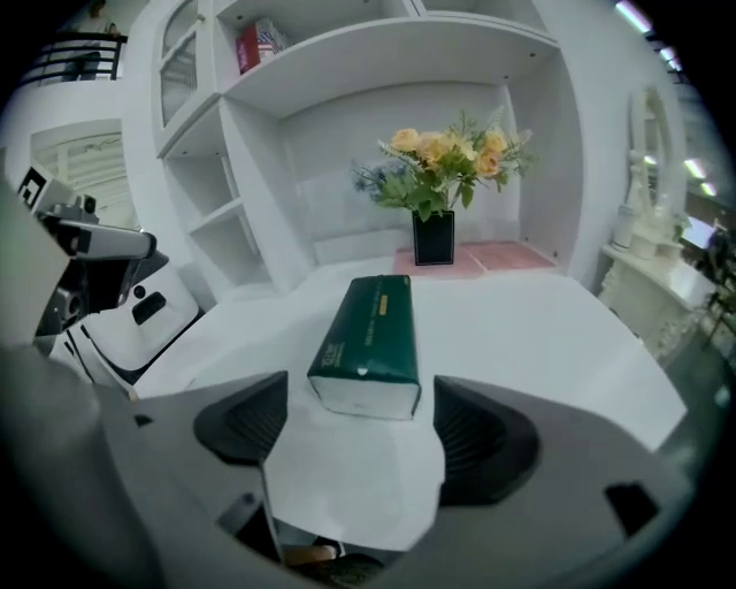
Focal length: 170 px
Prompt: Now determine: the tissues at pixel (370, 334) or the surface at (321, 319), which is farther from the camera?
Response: My answer is the surface at (321, 319).

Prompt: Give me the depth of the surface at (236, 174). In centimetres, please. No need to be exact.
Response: Somewhere near 27 centimetres.

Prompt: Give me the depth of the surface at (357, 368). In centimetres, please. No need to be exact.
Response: It's roughly 13 centimetres from the lens.

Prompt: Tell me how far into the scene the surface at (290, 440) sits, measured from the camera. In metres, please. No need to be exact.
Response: I'd estimate 0.14 metres.

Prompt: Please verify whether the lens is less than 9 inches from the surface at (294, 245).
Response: No

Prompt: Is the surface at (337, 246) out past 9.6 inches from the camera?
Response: Yes

